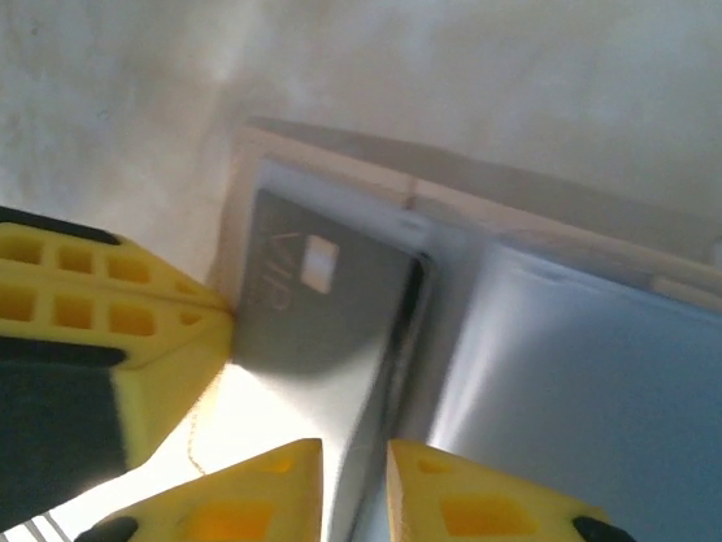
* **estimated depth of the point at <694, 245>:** 3 inches
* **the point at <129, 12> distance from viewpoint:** 6 inches
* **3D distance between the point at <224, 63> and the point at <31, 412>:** 4 inches
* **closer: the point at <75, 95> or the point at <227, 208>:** the point at <227, 208>
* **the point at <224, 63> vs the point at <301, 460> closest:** the point at <301, 460>
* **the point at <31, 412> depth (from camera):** 4 inches
